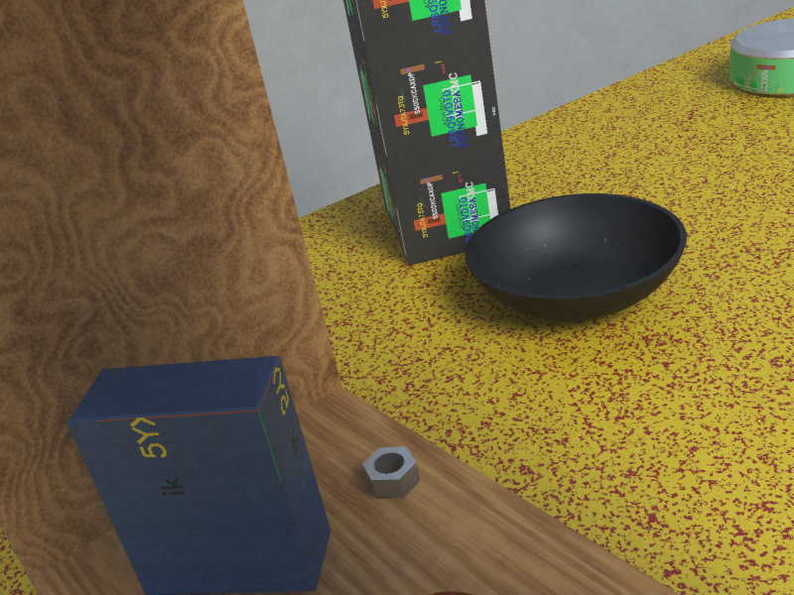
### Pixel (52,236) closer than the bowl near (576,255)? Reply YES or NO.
YES

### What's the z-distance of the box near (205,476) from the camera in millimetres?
303mm

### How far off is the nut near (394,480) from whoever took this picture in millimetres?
356mm

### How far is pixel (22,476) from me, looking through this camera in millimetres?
343mm

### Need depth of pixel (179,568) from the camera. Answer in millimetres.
329mm

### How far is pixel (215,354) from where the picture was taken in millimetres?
382mm

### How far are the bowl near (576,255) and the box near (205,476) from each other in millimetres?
276mm

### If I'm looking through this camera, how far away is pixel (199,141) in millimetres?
349mm

